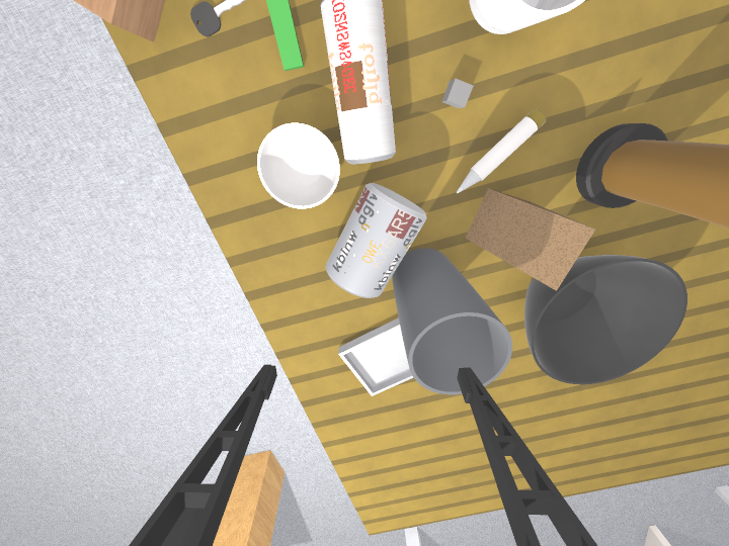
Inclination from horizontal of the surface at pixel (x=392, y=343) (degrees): 0°
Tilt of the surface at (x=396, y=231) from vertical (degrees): 80°
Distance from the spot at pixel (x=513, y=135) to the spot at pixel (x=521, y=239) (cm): 11 cm
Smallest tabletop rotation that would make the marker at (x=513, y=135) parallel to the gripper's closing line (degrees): 46°
